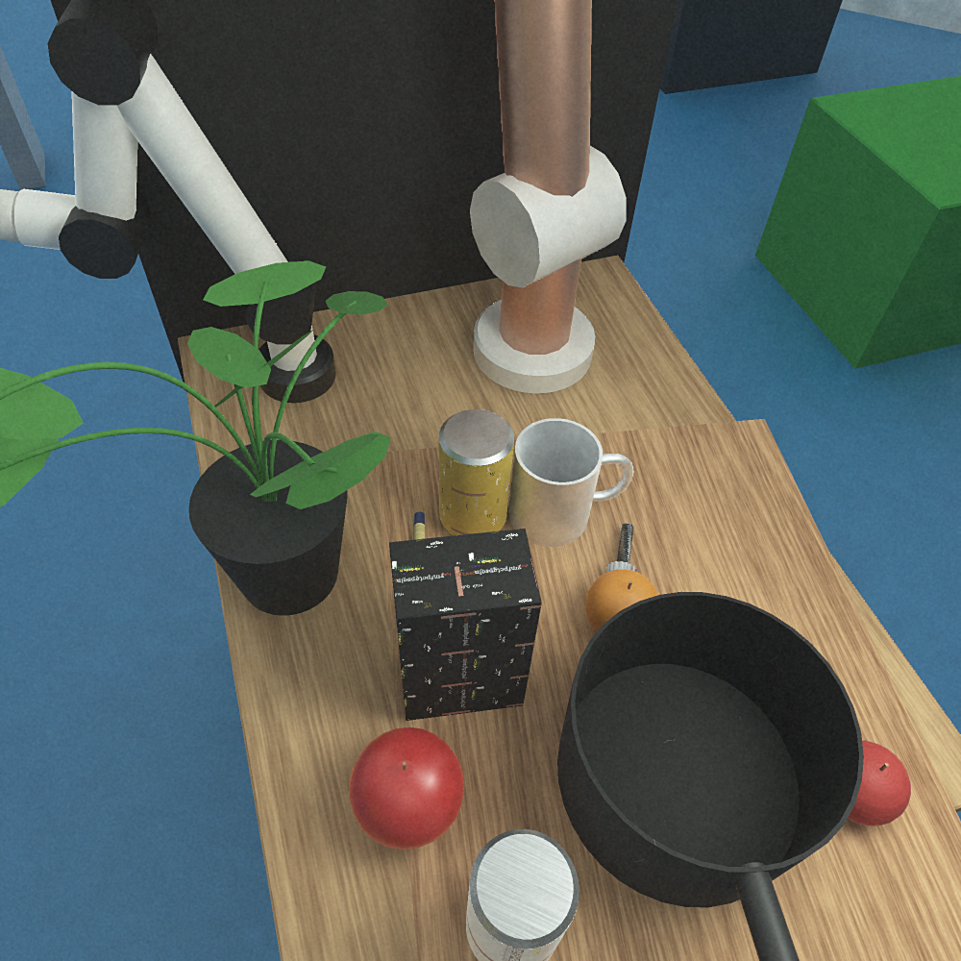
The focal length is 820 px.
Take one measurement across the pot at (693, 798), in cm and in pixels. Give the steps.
True size ≈ 22.3 cm
Edges: (657, 900), (761, 609)
Size in pixels = √((761 − 657)² + (900 − 609)²) = 309 px
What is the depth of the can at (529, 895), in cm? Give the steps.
True size ≈ 6.5 cm
Edges: (468, 895), (578, 895)
Size in pixels = 578 − 468 = 110 px
Depth = focal length × true size / size in pixels = 820 × 6.5 / 110 = 48.5 cm
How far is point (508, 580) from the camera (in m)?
0.565
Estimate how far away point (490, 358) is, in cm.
90.6
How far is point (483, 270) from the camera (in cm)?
103.1
